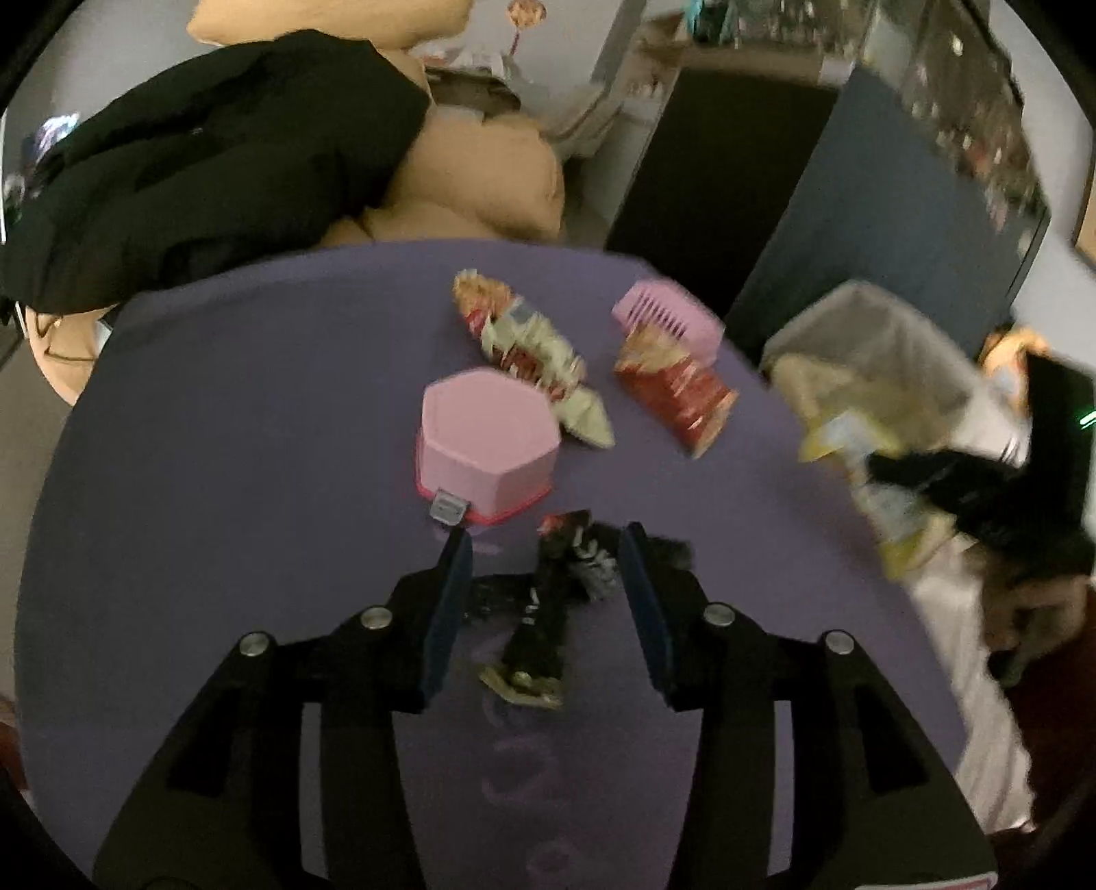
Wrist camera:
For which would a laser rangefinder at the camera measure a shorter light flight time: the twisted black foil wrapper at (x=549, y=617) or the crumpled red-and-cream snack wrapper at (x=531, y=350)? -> the twisted black foil wrapper
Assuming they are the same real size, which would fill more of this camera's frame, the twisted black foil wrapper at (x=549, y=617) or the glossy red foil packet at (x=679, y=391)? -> the twisted black foil wrapper
